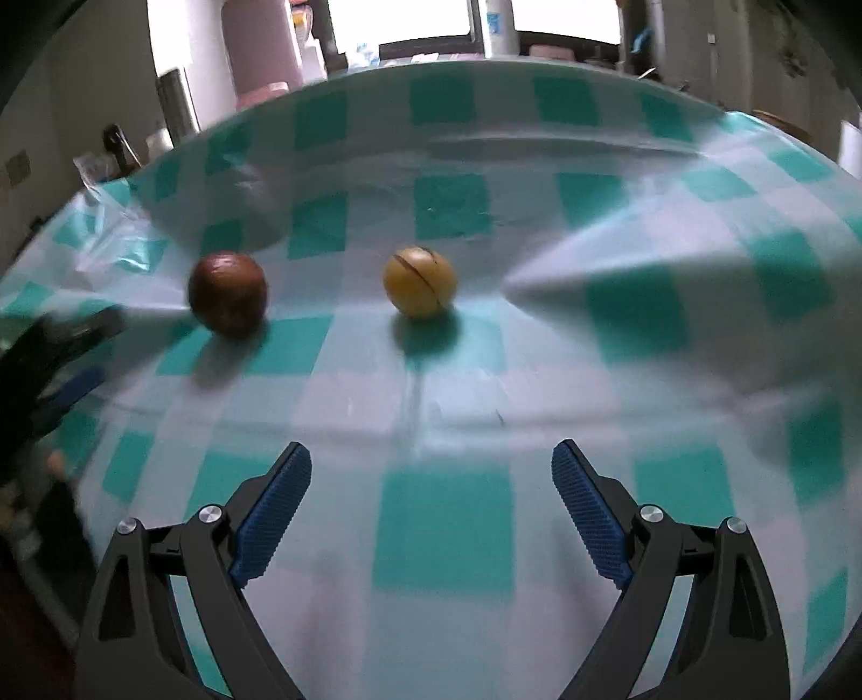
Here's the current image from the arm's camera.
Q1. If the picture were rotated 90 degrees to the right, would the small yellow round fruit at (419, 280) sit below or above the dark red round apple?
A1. Below

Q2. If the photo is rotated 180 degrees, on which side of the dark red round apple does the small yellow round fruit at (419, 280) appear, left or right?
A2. Left

